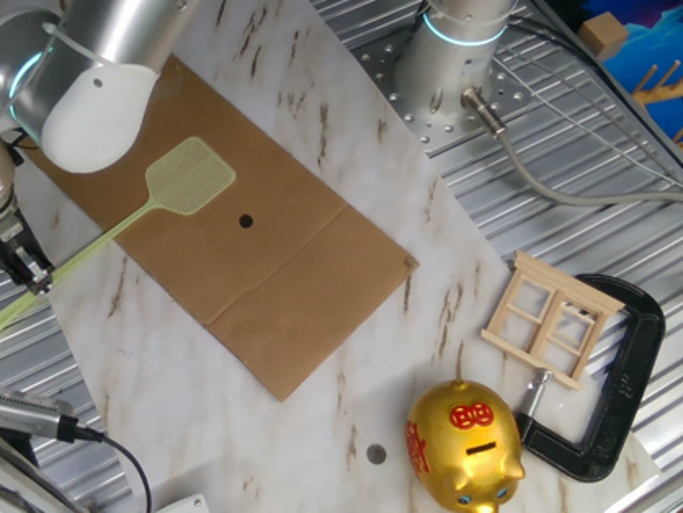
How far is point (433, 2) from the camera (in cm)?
105.5
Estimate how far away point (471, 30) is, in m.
1.051
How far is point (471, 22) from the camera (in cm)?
103.8
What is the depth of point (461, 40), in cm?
107.0
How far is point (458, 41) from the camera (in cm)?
107.4
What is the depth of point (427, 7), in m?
1.079
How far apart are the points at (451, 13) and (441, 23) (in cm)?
2.7
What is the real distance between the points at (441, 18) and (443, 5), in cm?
2.3
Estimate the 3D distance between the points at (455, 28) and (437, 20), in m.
0.029
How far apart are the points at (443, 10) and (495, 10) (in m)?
0.070
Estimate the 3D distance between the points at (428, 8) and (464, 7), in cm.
6.9
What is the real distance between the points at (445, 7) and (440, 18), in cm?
2.4
